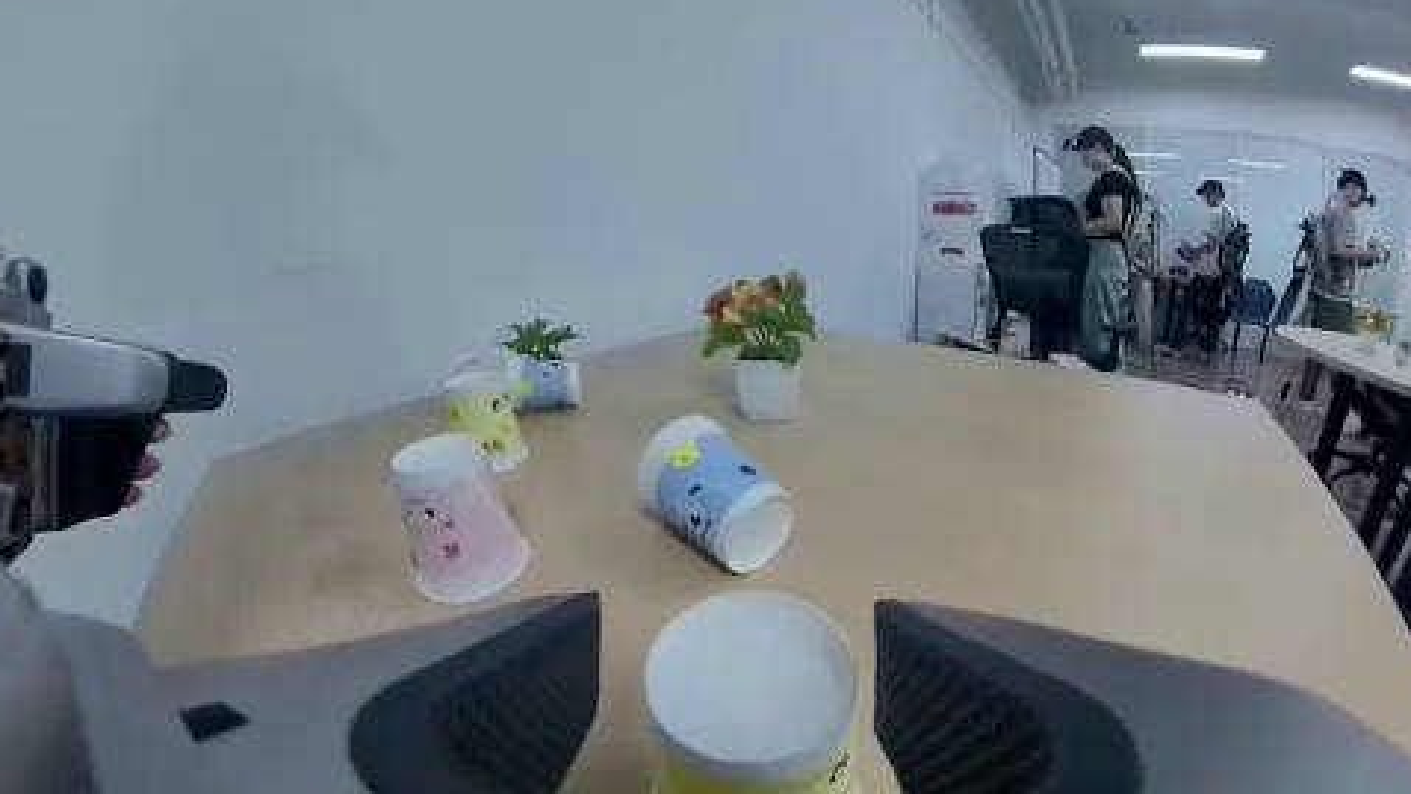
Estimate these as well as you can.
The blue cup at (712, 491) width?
approx. 2.4 inches
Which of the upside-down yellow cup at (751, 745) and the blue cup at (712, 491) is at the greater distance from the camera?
the blue cup
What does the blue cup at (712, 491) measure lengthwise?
approx. 4.1 inches
